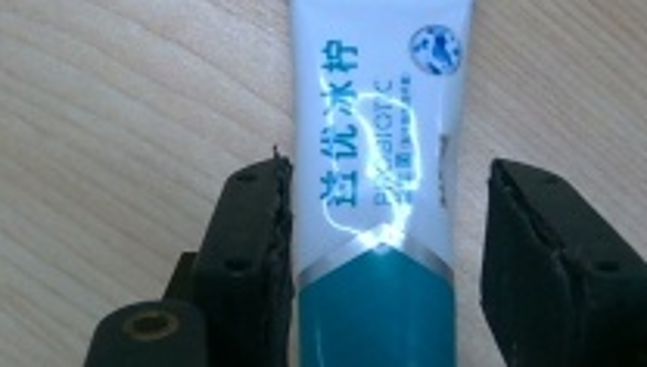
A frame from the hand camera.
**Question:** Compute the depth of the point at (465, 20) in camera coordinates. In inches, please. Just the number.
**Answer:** 6.1

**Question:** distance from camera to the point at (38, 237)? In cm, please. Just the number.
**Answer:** 16.3

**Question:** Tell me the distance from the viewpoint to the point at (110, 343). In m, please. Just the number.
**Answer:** 0.066

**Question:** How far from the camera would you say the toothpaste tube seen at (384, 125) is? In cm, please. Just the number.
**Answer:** 14.9

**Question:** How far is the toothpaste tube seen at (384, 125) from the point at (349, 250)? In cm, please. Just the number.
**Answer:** 2.8

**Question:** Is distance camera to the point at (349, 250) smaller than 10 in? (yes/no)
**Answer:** Yes.

